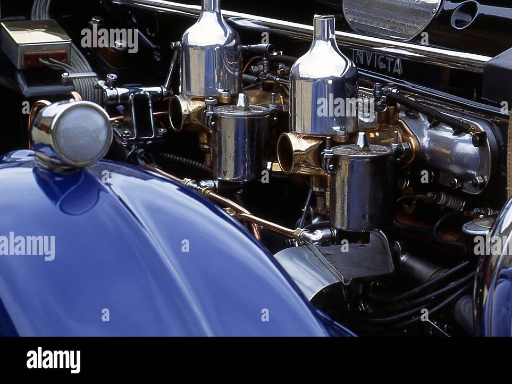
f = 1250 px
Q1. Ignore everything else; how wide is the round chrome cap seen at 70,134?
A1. 0.3 ft

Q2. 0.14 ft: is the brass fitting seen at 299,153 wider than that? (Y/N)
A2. Y

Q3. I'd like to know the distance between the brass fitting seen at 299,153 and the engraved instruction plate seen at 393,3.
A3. 1.3 ft

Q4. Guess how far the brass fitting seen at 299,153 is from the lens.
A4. 7.4 ft

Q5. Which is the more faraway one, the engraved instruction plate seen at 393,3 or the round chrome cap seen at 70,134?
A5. the engraved instruction plate

